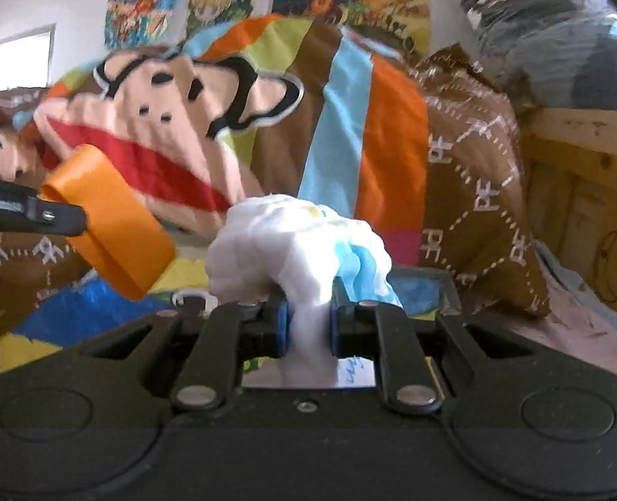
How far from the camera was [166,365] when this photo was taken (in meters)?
0.08

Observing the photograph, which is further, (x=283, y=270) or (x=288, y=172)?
(x=288, y=172)

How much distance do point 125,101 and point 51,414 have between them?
1.733ft

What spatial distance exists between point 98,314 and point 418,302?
0.33 meters

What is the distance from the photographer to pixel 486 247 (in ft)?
1.24

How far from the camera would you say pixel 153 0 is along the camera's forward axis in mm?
1232

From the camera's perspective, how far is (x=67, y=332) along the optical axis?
0.30 meters

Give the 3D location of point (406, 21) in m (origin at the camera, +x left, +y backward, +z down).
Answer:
(-0.296, -0.963, -0.679)

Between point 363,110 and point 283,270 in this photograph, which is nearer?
point 283,270

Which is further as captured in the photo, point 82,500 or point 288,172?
point 288,172

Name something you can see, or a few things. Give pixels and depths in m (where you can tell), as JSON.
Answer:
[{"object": "crumpled brown monkey-face blanket", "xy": [192, 122], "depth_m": 0.462}, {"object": "bunched white cloth", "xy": [296, 241], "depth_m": 0.127}, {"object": "orange strip", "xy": [112, 222]}]

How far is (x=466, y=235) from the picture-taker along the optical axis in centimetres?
38.3

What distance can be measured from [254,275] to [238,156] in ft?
1.12

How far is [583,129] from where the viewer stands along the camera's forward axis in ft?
1.60

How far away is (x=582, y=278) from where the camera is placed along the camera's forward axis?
458mm

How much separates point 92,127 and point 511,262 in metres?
0.56

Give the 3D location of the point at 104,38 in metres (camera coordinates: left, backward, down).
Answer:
(0.924, -1.325, -0.927)

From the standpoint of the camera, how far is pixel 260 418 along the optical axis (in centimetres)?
5.8
